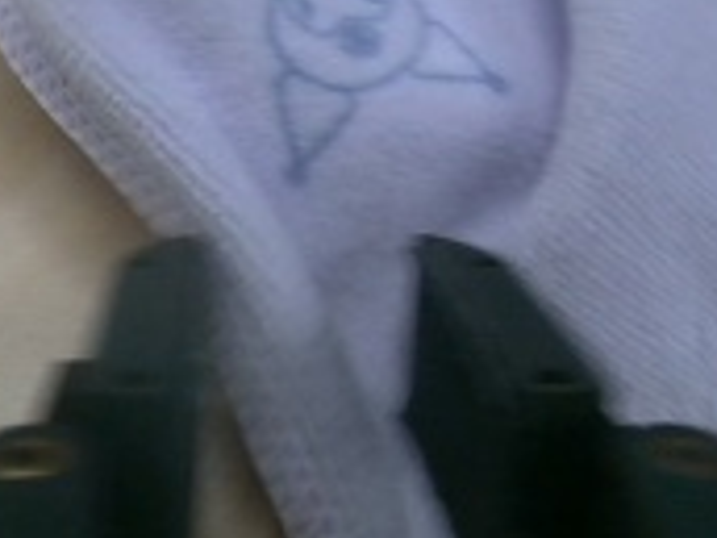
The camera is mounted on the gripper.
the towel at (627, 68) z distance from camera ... 15.5 centimeters.
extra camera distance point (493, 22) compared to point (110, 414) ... 8.5 centimeters.
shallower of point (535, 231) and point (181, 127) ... Point (181, 127).
